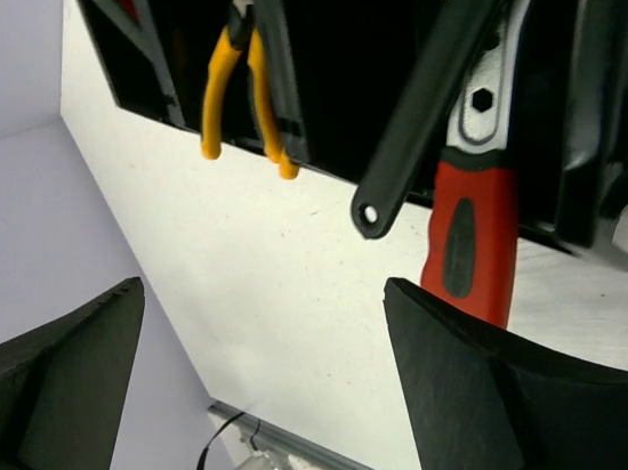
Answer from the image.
After going 20 centimeters forward, am I still short of the pliers near 241,34? Answer in JSON.

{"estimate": false}

Give the horizontal offset in the image from the fingertips to the pliers near 241,34. (Unit: cm) Answer in JSON. Use signs: + is right.

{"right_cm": -1.1}

